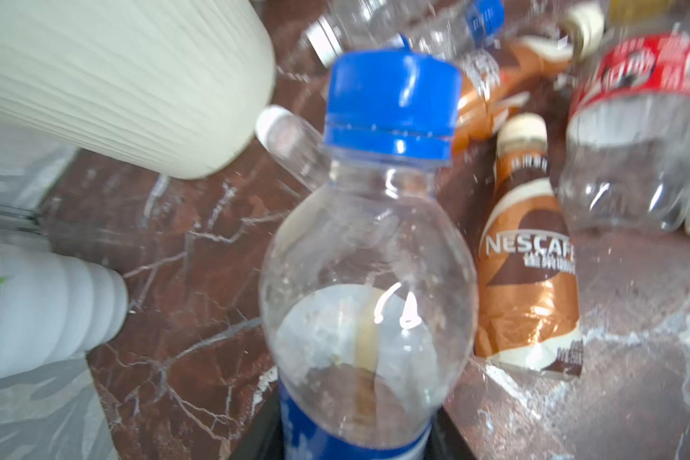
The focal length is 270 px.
> So how long's the brown Nescafe bottle @ [528, 336]?
a. 16 centimeters
b. 23 centimeters
a
> The brown-sleeved bottle @ [503, 71] is how far from the camera?
a. 10 centimeters
b. 19 centimeters
b
> Tell me how far into the scene the brown Nescafe bottle @ [528, 336] sits, measured from the camera.
a. 15 centimeters
b. 6 centimeters
c. 10 centimeters
a
